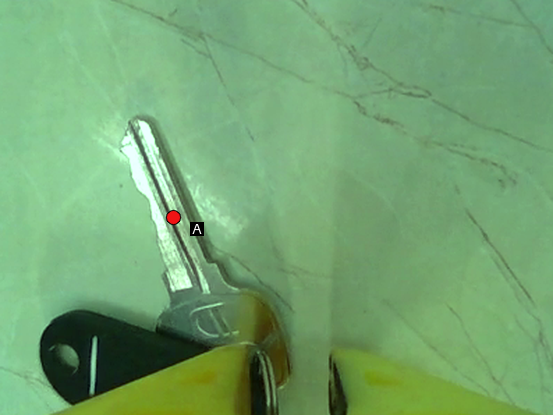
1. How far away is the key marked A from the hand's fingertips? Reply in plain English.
About 3.4 cm.
